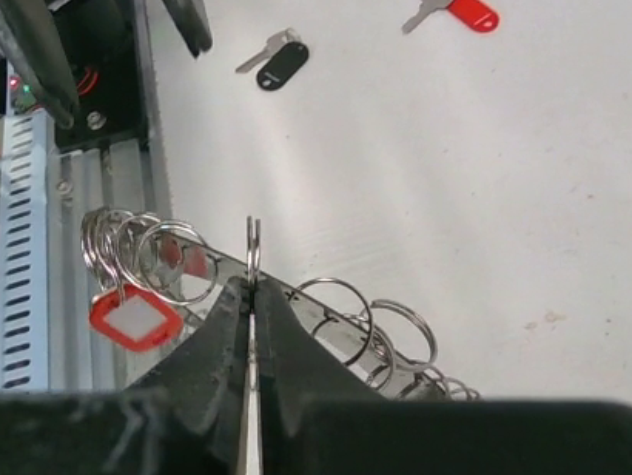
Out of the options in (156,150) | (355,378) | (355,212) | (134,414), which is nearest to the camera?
(134,414)

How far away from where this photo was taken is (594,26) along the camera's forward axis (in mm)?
431

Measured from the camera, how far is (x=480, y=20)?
0.44 m

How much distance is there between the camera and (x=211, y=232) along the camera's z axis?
0.39 metres

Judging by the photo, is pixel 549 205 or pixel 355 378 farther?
pixel 549 205

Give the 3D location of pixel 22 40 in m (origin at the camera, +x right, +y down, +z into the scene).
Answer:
(-0.059, -0.040, 0.114)

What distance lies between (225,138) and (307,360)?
0.34 meters

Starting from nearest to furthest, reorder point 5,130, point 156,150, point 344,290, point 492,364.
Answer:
point 492,364 → point 344,290 → point 156,150 → point 5,130

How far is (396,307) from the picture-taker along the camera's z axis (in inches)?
13.78

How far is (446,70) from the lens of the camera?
16.83 inches

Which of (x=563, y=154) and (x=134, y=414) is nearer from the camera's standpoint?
(x=134, y=414)

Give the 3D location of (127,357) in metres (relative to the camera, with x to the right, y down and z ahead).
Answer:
(-0.114, 0.072, 0.355)

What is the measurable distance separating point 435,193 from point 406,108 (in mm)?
70

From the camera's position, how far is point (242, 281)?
5.58 inches

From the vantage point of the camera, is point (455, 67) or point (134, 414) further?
point (455, 67)

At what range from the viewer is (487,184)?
383mm

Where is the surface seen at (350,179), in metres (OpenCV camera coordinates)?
(0.022, -0.038, 0.393)

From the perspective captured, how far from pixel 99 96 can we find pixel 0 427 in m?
0.45

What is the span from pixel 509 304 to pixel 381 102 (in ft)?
0.53

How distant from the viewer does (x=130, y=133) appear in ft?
1.40

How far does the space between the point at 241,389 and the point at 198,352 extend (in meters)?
0.02

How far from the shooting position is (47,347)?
0.36 meters
